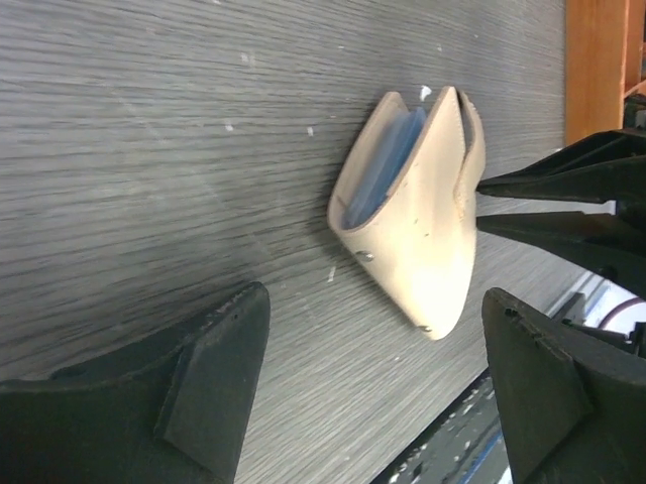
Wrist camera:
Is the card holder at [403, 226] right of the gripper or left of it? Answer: Right
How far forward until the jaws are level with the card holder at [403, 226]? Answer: 29 mm
